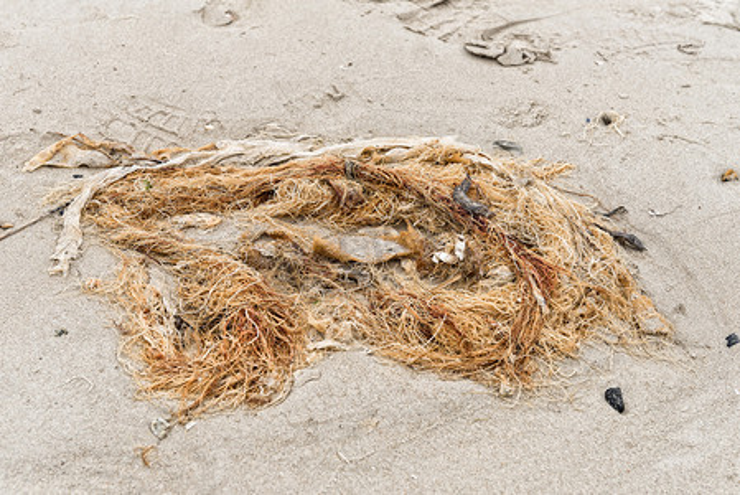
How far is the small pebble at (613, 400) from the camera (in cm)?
256.2
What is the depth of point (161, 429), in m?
2.307
